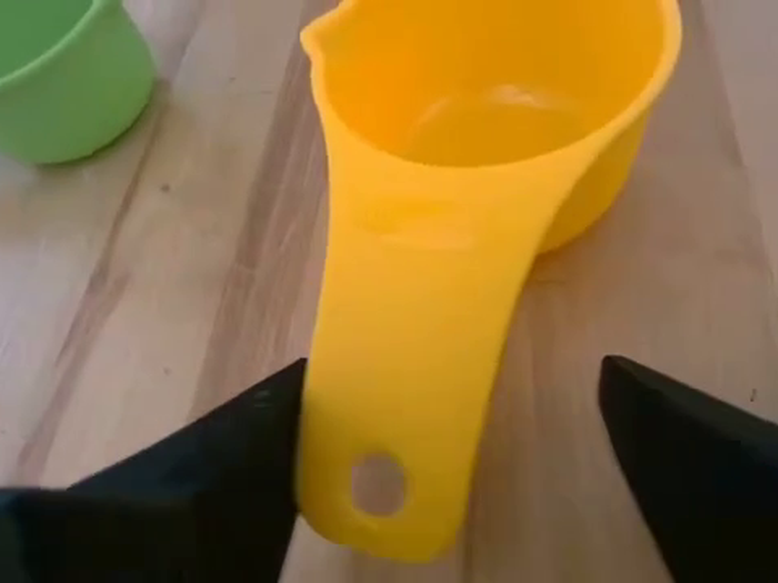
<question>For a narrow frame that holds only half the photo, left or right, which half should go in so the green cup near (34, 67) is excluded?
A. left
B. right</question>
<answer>B</answer>
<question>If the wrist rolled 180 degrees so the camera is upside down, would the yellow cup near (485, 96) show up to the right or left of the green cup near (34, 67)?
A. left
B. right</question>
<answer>A</answer>
